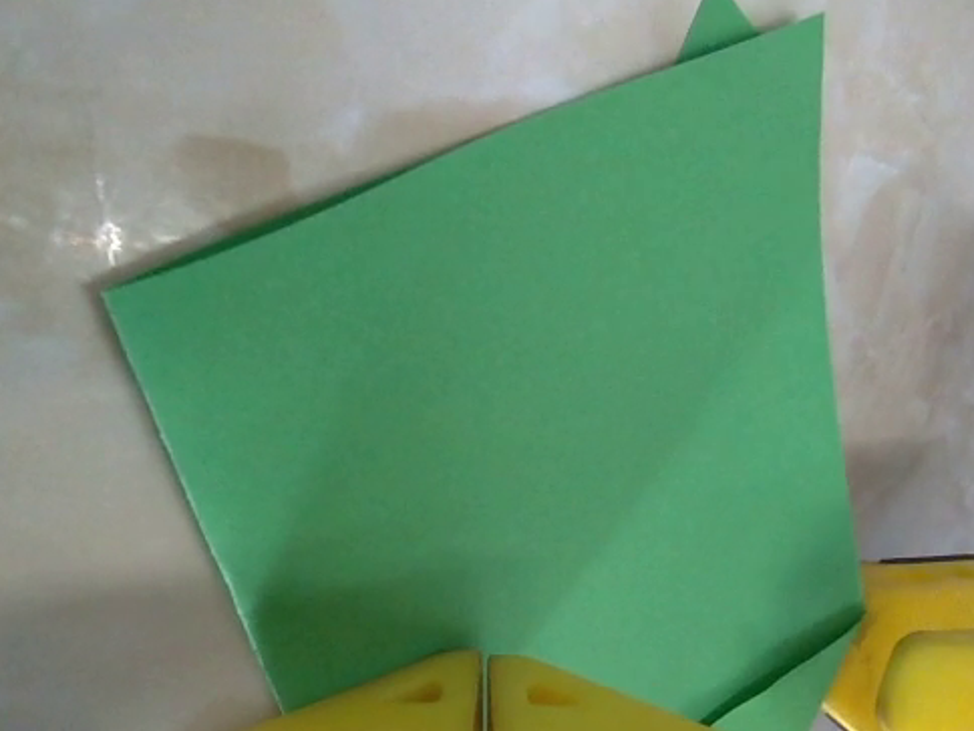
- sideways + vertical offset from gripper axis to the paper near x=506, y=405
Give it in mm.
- right by 2 mm, then up by 35 mm
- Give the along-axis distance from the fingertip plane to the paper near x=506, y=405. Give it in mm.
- around 6 mm
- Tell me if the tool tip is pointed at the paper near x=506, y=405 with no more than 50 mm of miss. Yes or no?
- yes
